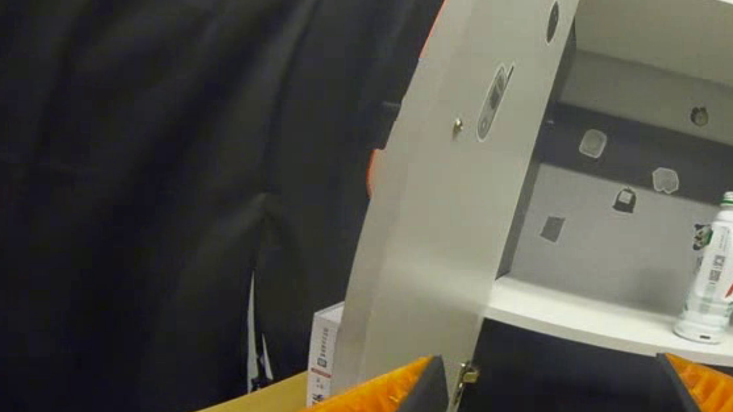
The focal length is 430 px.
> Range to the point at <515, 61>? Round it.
Roughly 0.24 m.
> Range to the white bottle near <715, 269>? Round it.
Roughly 0.33 m.
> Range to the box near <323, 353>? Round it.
Roughly 0.49 m.
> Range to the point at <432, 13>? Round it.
Roughly 0.89 m.
